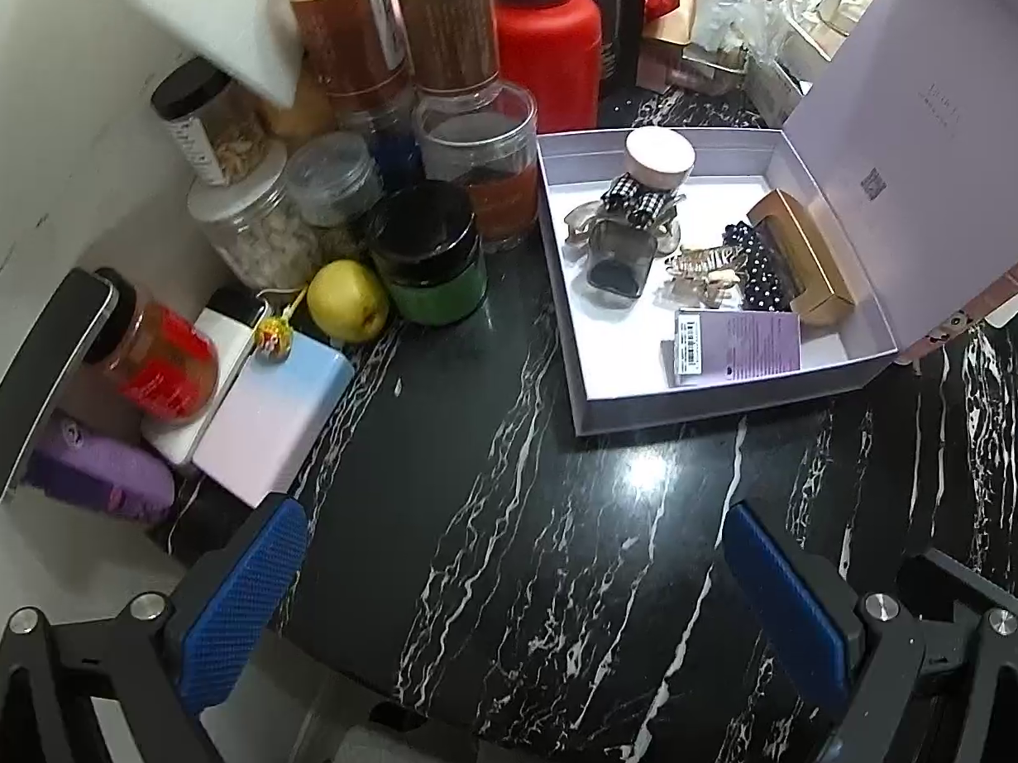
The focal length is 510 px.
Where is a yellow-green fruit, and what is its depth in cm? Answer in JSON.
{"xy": [347, 297], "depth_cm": 32.3}
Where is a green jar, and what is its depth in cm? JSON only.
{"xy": [430, 264], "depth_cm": 30.2}
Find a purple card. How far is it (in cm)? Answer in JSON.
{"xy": [748, 346], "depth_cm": 31.0}
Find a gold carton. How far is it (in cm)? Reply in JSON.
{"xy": [808, 254], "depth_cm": 30.8}
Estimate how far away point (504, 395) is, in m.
0.336
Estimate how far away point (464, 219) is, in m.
0.307
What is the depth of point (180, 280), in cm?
32.6
